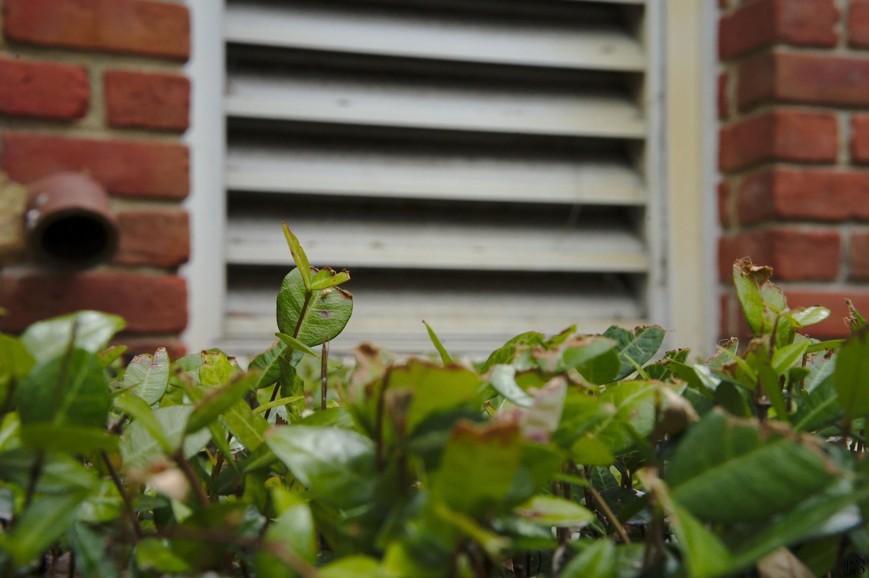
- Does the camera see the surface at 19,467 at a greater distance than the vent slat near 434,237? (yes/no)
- No
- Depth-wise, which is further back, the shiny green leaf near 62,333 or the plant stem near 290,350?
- The plant stem
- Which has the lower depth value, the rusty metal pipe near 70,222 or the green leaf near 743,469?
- The green leaf
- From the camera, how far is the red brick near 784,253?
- 100.7 centimetres
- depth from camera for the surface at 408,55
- 102.5 centimetres
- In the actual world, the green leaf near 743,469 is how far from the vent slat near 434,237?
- 76.8 centimetres
